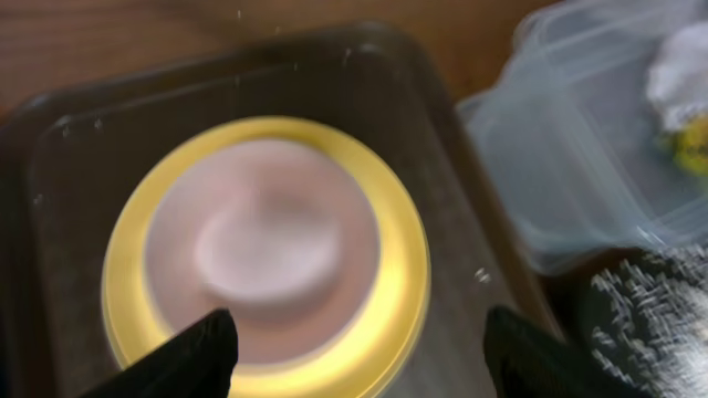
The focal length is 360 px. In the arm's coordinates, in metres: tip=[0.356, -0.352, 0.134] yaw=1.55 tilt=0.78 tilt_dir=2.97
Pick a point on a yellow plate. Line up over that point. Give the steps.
Yellow plate: pixel (352, 370)
Going straight down, the gripper lands at: (320, 318)
Offset right in the image ≈ 0.020 m
Offset up in the image ≈ -0.030 m
Image right, in the arm's axes = (cos(yaw), sin(yaw)) = (cos(1.55), sin(1.55)) = (0.021, 1.000)
Image up, in the arm's axes = (-sin(yaw), cos(yaw)) = (-1.000, 0.021)
Move = offset right × image right + offset up × image up = 0.020 × (0.021, 1.000) + (-0.030) × (-1.000, 0.021) = (0.030, 0.019) m
Goal = tip + move = (0.356, -0.352) + (0.030, 0.019) = (0.386, -0.333) m
Length of the move = √(0.030² + 0.019²) = 0.036 m
Lined up before the move (within 0.02 m)? 0.036 ≥ 0.02, so no
